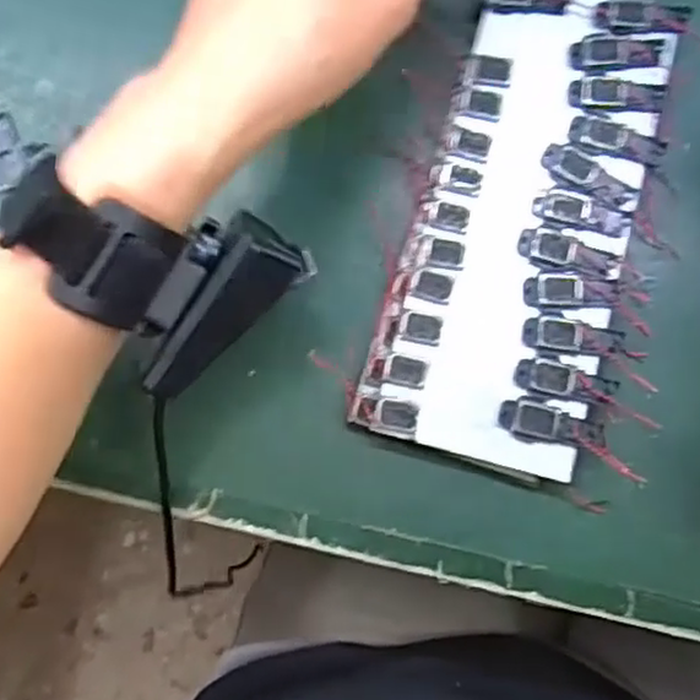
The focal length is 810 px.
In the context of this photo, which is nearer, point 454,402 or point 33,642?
point 454,402

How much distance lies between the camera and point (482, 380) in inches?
12.79

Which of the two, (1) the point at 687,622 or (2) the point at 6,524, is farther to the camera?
(1) the point at 687,622

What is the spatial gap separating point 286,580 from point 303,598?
0.063 ft

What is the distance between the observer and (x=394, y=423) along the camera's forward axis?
322 millimetres

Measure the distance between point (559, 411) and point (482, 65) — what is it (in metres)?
0.15

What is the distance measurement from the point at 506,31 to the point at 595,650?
0.37 m

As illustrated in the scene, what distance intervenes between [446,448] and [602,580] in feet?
0.28

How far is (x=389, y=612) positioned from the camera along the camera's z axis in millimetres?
476

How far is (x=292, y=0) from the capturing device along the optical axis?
244mm

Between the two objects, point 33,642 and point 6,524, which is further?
point 33,642

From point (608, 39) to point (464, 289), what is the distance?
0.401ft

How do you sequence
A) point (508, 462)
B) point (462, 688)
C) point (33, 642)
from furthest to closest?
point (33, 642), point (462, 688), point (508, 462)

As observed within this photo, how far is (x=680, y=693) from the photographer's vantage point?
18.74 inches

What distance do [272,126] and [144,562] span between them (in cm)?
90.3

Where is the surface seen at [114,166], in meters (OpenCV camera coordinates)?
(-0.071, -0.056, 0.246)

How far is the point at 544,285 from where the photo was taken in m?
0.32

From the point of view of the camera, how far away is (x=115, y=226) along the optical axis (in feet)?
0.80

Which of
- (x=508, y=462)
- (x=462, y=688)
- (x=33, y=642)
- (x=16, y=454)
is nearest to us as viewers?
(x=16, y=454)

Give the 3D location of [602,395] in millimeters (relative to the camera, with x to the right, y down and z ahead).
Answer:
(101, 18, 321)

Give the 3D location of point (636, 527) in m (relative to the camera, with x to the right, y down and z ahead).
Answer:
(0.116, 0.071, 0.327)

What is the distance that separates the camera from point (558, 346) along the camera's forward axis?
321 mm

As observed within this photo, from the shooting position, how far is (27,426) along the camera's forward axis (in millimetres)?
262
